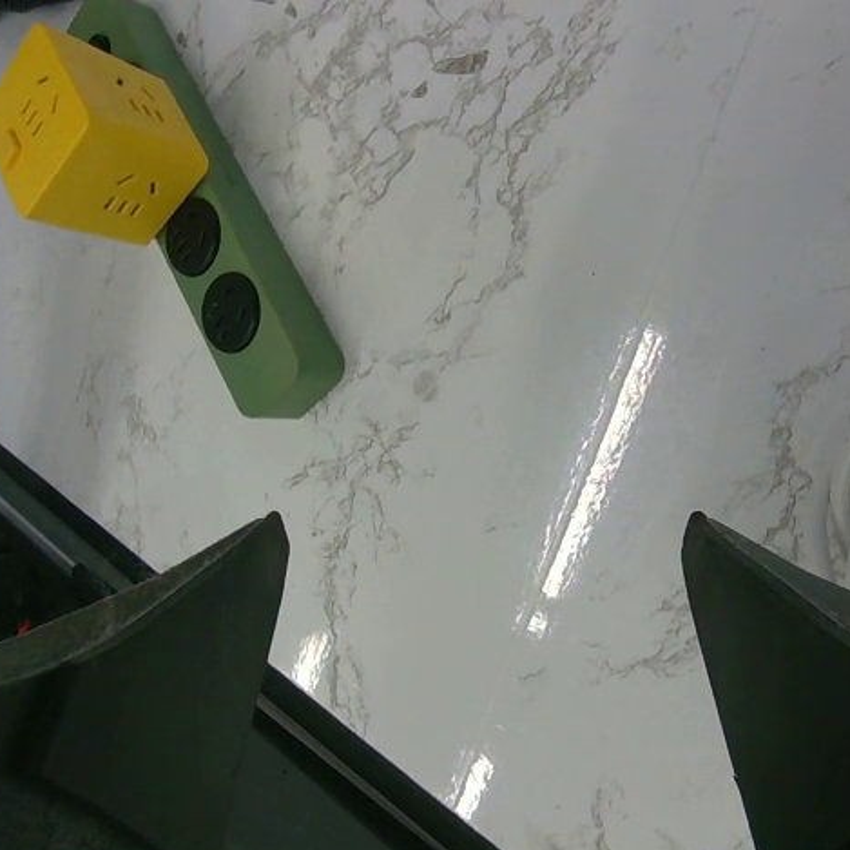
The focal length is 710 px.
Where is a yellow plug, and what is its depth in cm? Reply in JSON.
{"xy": [93, 145], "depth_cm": 28.5}
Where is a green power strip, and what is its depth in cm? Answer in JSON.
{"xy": [260, 318], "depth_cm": 31.4}
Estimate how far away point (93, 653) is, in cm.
8.1
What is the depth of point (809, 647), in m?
0.090
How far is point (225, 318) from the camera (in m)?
0.323
